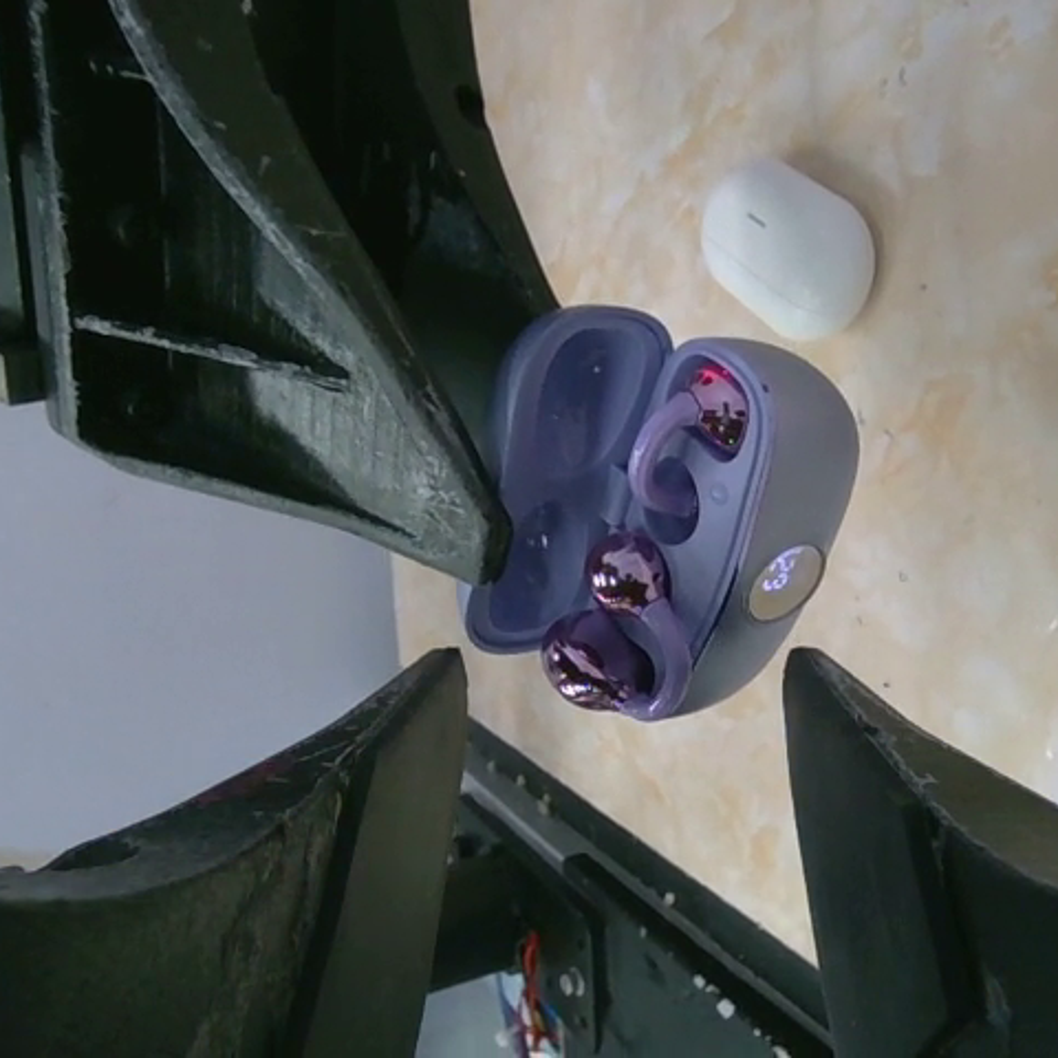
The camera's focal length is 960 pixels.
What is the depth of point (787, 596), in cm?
14.9
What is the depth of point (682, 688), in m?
0.146
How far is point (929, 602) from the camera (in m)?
0.253
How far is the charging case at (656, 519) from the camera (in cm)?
14.7
